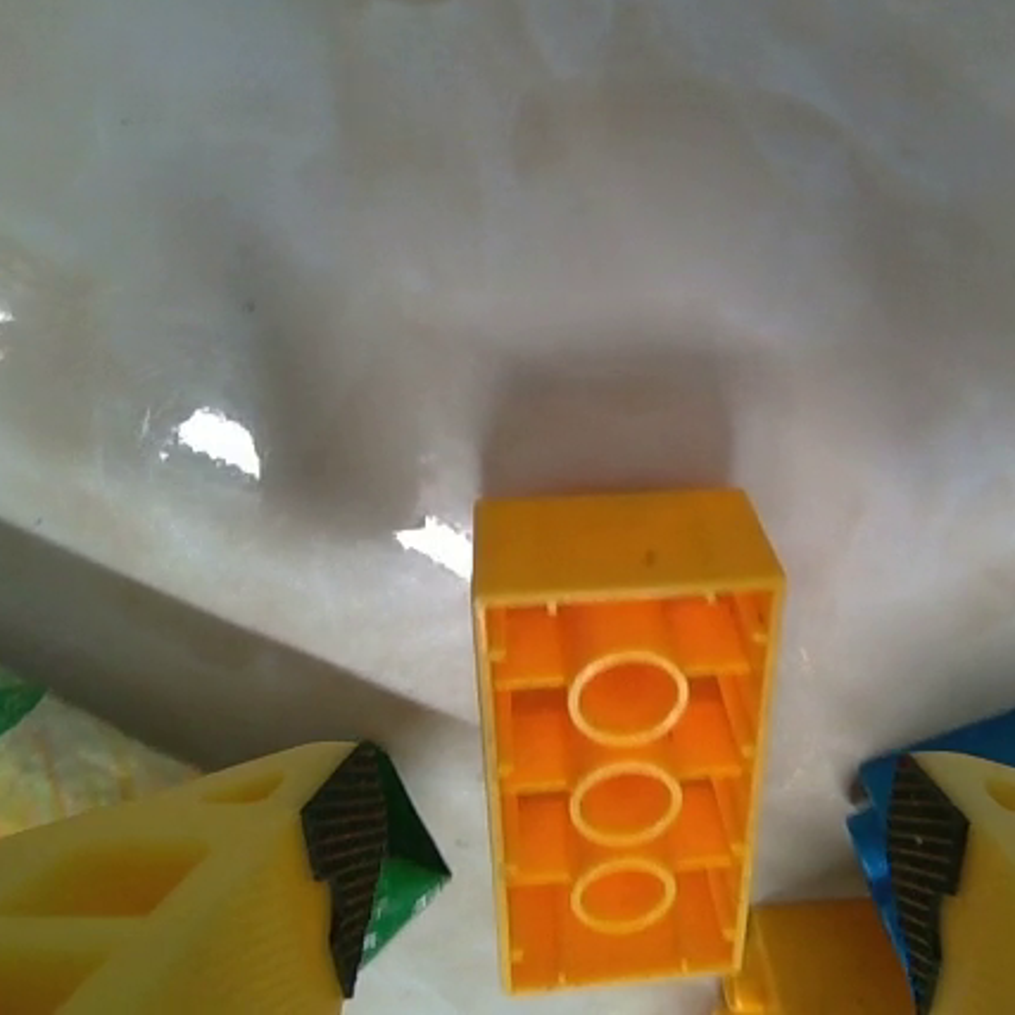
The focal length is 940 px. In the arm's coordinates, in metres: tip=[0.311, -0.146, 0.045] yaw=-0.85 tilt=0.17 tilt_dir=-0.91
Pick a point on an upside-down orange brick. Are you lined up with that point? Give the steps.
Upside-down orange brick: pixel (628, 730)
Going straight down, the gripper lands at: (621, 725)
Error right in the picture ≈ 0.001 m
Error up in the picture ≈ 0.000 m
Picture right, in the arm's axes = (cos(yaw), sin(yaw)) = (cos(-0.85), sin(-0.85)) = (0.660, -0.751)
Picture up, in the arm's axes = (-sin(yaw), cos(yaw)) = (0.751, 0.660)
Move = error right × picture right + error up × picture up = 0.001 × (0.660, -0.751) + 0.000 × (0.751, 0.660) = (0.001, -0.001) m
New position = tip + move = (0.311, -0.146) + (0.001, -0.001) = (0.312, -0.147) m
Length of the move = √(0.001² + (-0.001)²) = 0.001 m
Lined up (within 0.02 m)? 0.001 < 0.02, so yes
